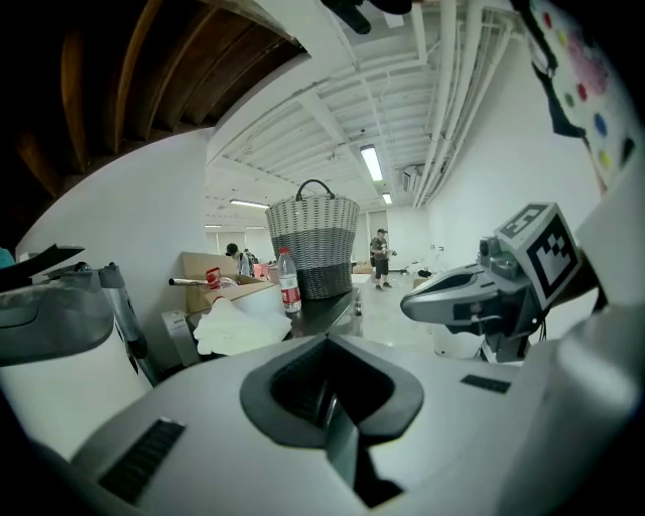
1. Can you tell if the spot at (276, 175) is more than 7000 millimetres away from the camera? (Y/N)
N.
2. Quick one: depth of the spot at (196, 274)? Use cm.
About 114.5 centimetres.
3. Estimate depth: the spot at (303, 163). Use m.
About 2.563 metres.
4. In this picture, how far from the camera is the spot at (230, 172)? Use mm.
About 2197 millimetres.
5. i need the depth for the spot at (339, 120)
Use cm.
About 149.6 centimetres.
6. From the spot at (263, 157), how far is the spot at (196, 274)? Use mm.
About 2144 millimetres.
